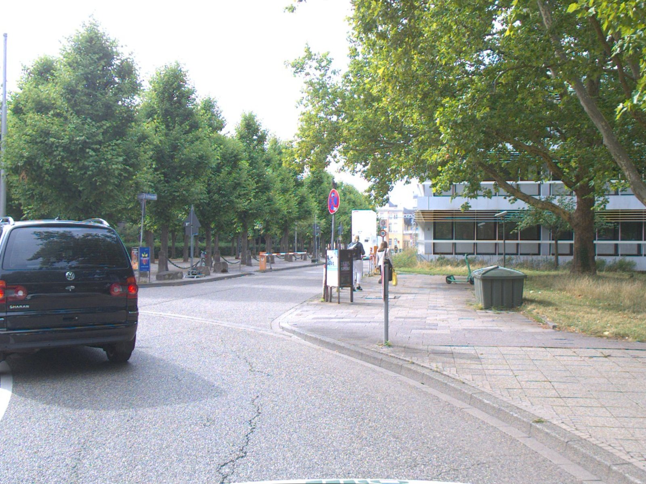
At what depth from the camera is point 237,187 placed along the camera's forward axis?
3910 centimetres

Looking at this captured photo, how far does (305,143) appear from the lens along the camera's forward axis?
25.9 metres

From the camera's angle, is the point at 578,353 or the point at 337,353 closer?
the point at 578,353

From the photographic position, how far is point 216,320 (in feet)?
41.7

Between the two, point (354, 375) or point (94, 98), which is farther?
point (94, 98)

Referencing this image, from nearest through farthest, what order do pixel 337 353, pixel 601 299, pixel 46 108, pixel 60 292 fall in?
pixel 60 292
pixel 337 353
pixel 601 299
pixel 46 108

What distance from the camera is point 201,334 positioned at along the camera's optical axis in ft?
34.9

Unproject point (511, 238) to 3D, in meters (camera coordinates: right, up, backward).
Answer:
(13.63, 0.21, -47.23)

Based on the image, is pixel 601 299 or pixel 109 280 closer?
pixel 109 280

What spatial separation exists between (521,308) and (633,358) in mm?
6057

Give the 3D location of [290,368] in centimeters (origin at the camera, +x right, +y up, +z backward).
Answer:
(-38, -144, -777)

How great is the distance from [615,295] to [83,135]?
17983 mm

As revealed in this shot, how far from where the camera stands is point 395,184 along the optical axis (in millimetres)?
30740

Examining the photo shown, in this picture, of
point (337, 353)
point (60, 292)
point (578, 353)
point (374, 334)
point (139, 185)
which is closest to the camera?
point (60, 292)

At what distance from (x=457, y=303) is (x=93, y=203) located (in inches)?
618

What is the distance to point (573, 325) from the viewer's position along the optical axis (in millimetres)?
10402

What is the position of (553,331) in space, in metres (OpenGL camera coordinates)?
(3.52, -1.31, -9.97)

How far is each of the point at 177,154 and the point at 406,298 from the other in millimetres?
18204

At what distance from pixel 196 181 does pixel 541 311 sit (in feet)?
80.2

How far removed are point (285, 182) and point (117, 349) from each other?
148ft

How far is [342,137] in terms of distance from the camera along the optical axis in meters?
26.0

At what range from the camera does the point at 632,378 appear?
21.6ft

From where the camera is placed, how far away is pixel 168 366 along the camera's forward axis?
801 cm
